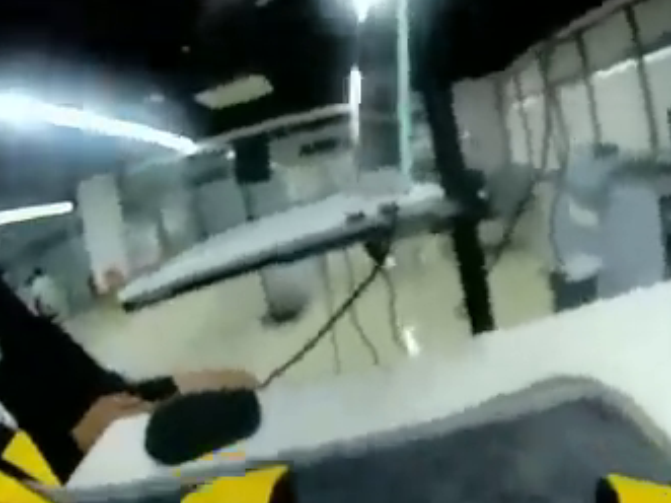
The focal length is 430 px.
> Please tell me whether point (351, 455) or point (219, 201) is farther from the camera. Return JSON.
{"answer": "point (219, 201)"}
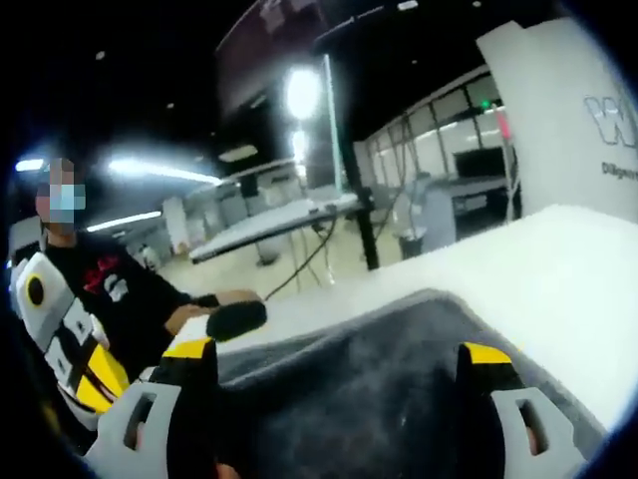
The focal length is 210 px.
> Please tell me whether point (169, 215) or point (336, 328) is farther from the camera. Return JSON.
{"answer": "point (169, 215)"}
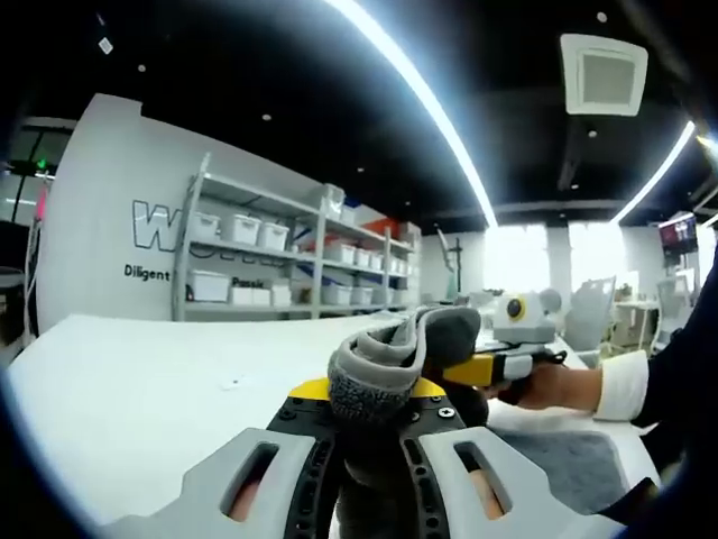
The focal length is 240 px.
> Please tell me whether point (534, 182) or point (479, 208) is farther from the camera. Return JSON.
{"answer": "point (479, 208)"}
